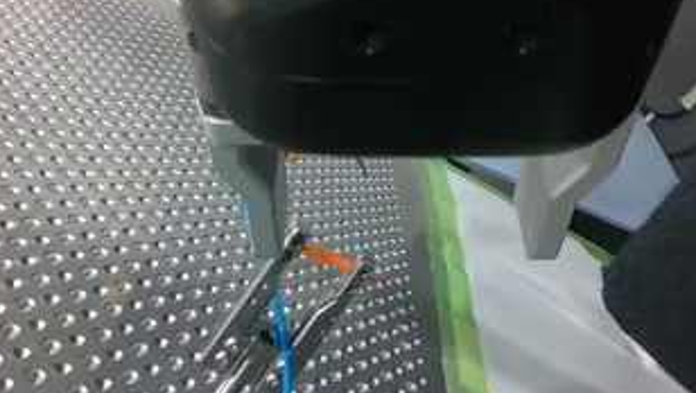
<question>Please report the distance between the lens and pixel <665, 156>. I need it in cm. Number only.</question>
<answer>124.0</answer>
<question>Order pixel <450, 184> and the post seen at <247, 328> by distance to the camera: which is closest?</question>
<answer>post seen at <247, 328></answer>
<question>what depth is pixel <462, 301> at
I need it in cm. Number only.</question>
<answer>59.9</answer>
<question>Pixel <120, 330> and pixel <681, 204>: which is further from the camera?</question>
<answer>pixel <681, 204></answer>
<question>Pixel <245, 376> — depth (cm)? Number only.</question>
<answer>23.5</answer>
